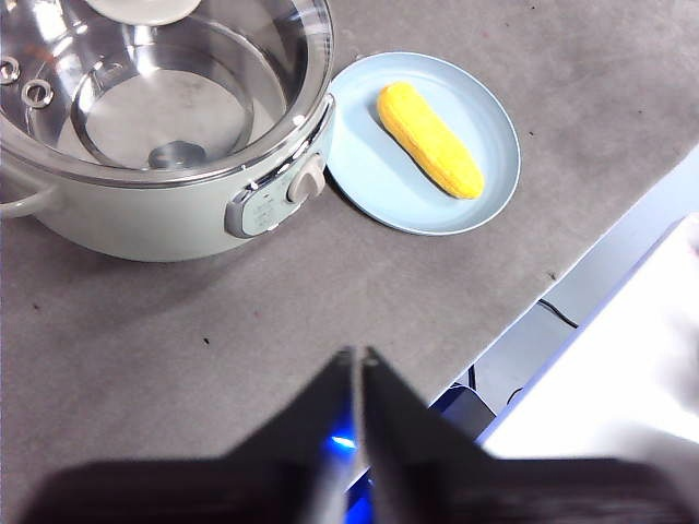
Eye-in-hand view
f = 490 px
Would moving the corn leftward in the camera view bring it horizontally closer to the lid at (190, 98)?
1: yes 2: no
-> 1: yes
If the arm slides the lid to the right in the image, does that move it toward or away from the corn?
1: toward 2: away from
-> 1: toward
